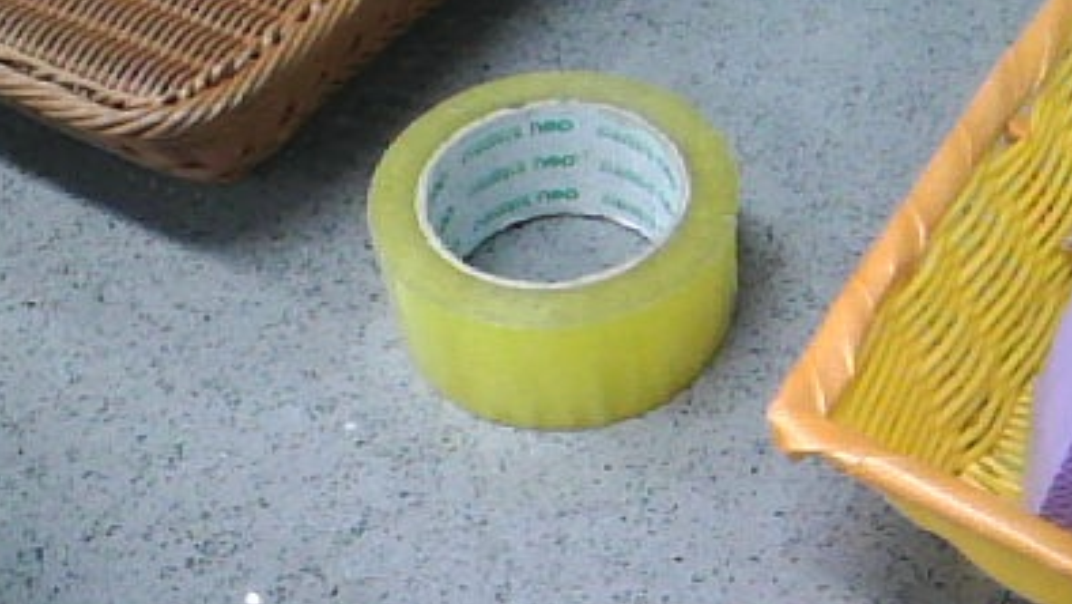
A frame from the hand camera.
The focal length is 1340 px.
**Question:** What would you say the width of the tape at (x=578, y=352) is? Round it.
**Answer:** 0.10 metres or so.

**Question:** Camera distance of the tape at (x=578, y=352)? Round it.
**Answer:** I'd estimate 0.38 metres.

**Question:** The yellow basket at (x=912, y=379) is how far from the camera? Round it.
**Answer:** Maybe 0.34 metres.

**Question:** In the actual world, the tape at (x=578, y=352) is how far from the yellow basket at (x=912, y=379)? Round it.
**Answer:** Around 0.09 metres.

